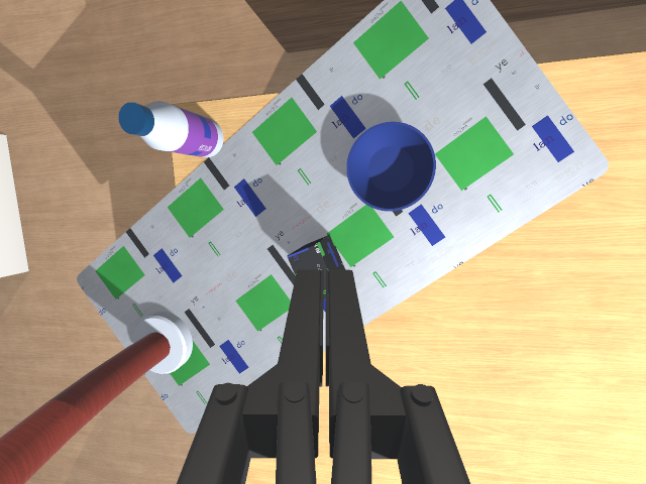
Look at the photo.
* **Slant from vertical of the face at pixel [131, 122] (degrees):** 90
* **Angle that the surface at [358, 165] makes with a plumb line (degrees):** 28
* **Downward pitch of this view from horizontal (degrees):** 76
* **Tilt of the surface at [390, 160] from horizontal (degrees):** 0
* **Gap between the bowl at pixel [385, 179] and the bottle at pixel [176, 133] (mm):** 174
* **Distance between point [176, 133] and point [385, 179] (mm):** 241
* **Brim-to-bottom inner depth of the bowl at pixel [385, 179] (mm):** 38
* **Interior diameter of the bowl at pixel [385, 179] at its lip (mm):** 92
